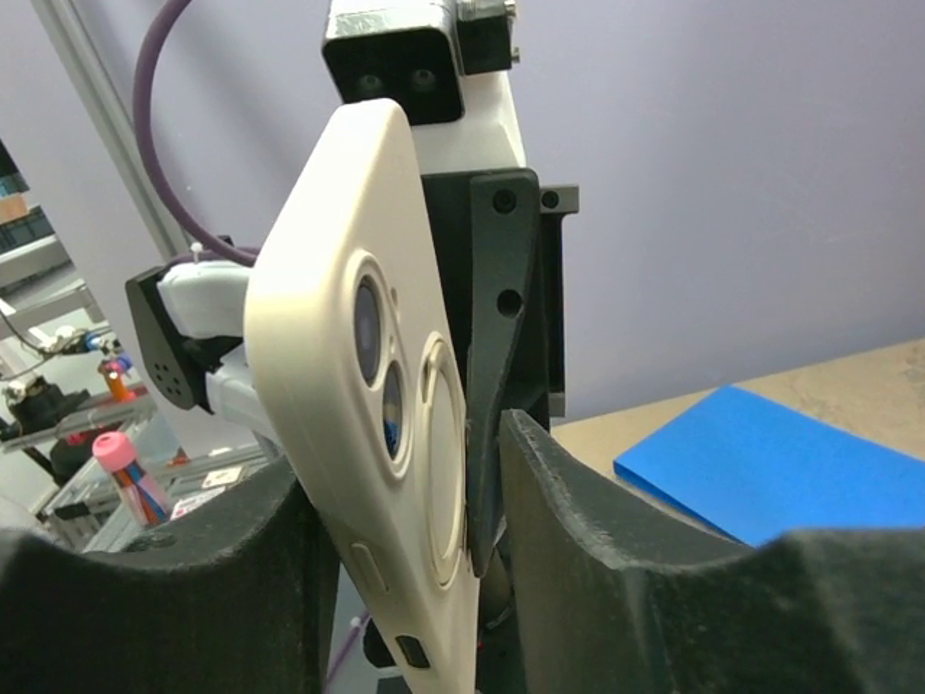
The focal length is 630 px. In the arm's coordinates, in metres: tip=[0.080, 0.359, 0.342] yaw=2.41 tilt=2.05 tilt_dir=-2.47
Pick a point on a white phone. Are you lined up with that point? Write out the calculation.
White phone: pixel (350, 354)
Going straight down, the gripper lands at: (445, 472)
Gap right in the image ≈ 0.004 m
Gap up in the image ≈ -0.057 m, after correcting for the viewing angle (in raw pixels, the point is above the landing spot)
Image right, in the arm's axes = (cos(yaw), sin(yaw)) = (cos(2.41), sin(2.41)) = (-0.744, 0.668)
Image up, in the arm's axes = (-sin(yaw), cos(yaw)) = (-0.668, -0.744)
Move = gap right * image right + gap up * image up = 0.004 * (-0.744, 0.668) + (-0.057) * (-0.668, -0.744) = (0.035, 0.045) m
Target = tip + move = (0.080, 0.359) + (0.035, 0.045) = (0.115, 0.404) m
Length of the move = sqrt(0.035^2 + 0.045^2) = 0.057 m
Lined up (within 0.02 m)? 0.057 >= 0.02, so no
